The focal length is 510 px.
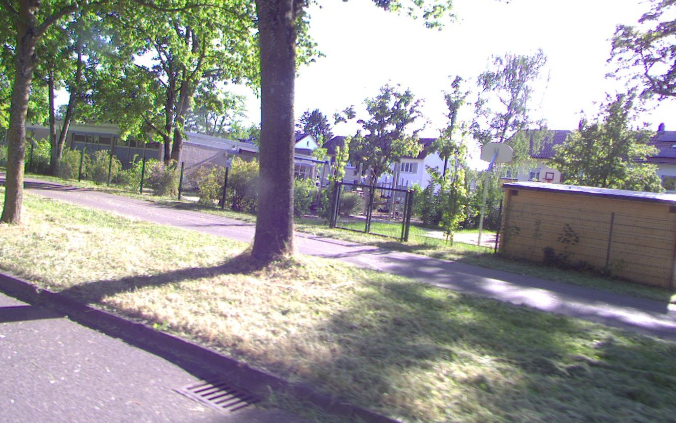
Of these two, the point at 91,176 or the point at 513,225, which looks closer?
the point at 513,225

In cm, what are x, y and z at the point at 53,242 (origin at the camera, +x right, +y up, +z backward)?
(-437, -46, -760)

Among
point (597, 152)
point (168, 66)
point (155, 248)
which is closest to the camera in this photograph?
point (155, 248)

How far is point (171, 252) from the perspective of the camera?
7801mm

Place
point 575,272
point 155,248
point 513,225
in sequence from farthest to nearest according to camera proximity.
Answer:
point 513,225
point 575,272
point 155,248

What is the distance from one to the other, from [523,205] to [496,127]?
78.1ft

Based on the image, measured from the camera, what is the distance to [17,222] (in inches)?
341

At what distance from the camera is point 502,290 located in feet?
28.9

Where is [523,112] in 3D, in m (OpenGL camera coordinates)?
(12.94, 6.73, -35.90)

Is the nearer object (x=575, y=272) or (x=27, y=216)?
(x=27, y=216)

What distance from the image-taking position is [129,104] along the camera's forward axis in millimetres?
23334

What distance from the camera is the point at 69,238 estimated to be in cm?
785

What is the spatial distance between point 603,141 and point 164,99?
1011 inches

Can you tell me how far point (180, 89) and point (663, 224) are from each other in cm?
1954

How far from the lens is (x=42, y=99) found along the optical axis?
31.5 meters

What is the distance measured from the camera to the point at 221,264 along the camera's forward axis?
7260mm

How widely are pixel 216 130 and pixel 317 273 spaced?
63472mm

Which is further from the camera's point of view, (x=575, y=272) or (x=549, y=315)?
(x=575, y=272)

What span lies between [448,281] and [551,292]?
1.89 metres

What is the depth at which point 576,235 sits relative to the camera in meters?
12.7

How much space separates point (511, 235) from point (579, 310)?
535 centimetres

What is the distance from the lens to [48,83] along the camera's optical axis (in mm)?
26400

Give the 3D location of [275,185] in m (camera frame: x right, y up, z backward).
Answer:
(-0.90, 0.37, -7.22)
